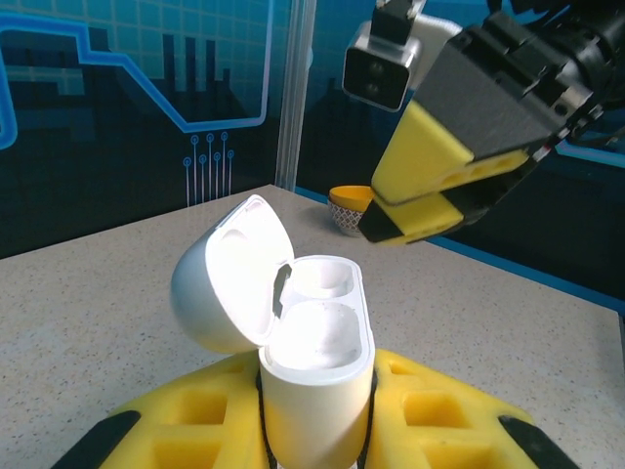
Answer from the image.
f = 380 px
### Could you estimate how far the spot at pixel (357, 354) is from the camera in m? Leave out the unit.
0.068

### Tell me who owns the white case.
Can't tell from the photo.

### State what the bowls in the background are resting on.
The speckled tabletop.

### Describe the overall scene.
A yellow-fingered gripper holds an open white case with two empty hollows above a speckled tabletop. Another gripper with yellow and black fingers reaches in from the upper right. Behind them are some bowls and dark blue walls with circuit-like graphics.

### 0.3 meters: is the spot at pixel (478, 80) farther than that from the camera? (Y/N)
N

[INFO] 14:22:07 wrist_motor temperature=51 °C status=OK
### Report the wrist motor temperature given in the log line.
The wrist motor temperature is 51 °C.

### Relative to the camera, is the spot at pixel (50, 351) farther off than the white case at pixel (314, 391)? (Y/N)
Y

